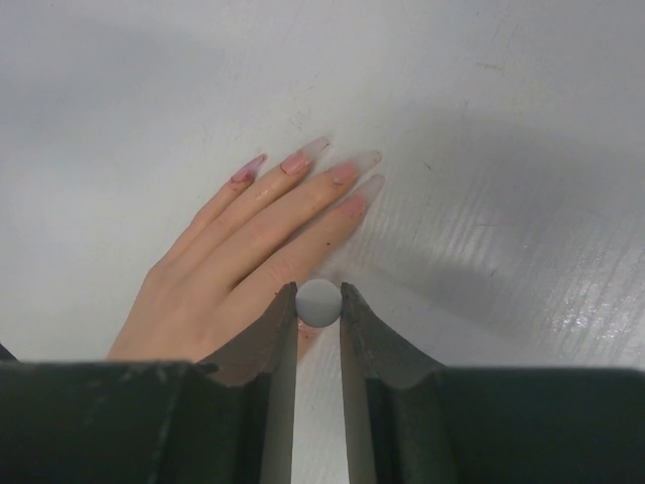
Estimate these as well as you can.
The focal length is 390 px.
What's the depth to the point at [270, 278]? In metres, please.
0.166

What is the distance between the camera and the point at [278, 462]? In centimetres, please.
7.3

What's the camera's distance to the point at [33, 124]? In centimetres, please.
29.2

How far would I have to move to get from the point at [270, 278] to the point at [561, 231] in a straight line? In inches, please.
4.4

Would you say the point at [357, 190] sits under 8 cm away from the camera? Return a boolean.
False

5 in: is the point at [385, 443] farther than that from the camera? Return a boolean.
False

